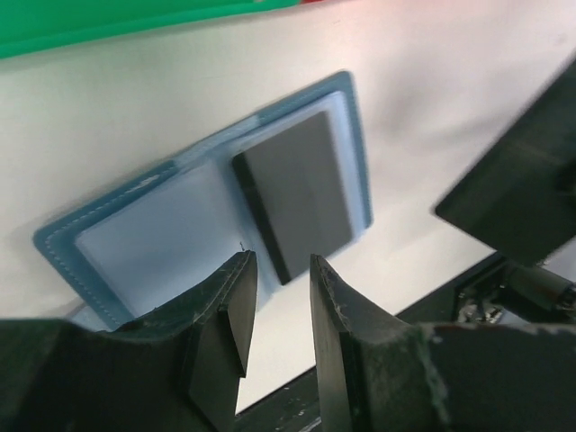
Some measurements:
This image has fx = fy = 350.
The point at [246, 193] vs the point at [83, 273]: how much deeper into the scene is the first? 23 millimetres.
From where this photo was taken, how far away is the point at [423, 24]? 193 millimetres.
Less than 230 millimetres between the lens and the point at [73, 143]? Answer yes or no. Yes.
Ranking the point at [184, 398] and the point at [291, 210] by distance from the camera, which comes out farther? The point at [291, 210].
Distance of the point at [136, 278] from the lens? 148 millimetres.
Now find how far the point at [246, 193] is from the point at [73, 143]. 70 millimetres.
